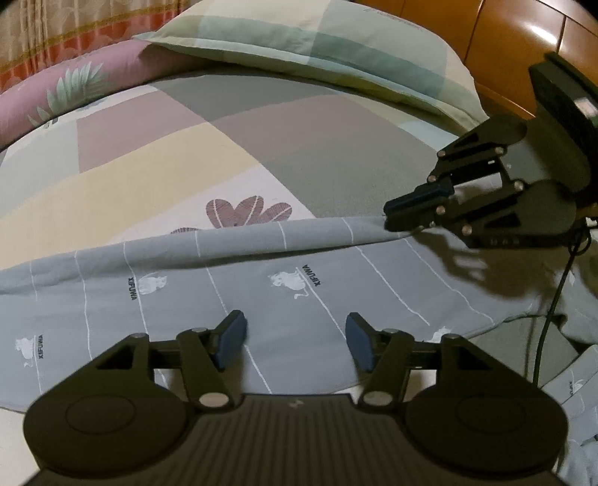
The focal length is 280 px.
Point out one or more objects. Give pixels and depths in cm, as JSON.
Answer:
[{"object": "grey garment", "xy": [262, 284], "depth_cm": 17.3}, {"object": "bed sheet", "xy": [157, 157], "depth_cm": 25.4}]

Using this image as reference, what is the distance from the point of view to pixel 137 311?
14.9cm

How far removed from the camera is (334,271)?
0.18 m

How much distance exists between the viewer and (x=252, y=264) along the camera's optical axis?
0.598 ft

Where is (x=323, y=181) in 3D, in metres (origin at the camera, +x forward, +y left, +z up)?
(0.247, -0.025, 0.062)

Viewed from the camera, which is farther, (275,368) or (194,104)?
(194,104)

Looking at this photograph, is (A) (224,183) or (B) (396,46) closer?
(A) (224,183)

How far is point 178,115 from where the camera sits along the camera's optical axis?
326 mm

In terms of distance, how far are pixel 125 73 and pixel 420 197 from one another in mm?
593

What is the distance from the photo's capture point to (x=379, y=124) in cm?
35.5

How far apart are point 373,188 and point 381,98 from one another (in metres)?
0.30

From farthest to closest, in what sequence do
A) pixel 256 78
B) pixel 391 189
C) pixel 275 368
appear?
pixel 256 78 → pixel 391 189 → pixel 275 368

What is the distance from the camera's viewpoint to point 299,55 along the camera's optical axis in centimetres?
40.6

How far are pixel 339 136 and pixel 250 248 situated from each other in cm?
20.5

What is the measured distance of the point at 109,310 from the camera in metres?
0.15

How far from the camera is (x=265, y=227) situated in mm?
188

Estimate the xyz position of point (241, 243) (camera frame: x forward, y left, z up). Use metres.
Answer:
(0.182, 0.036, 0.005)

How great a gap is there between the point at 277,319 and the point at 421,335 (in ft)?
0.29
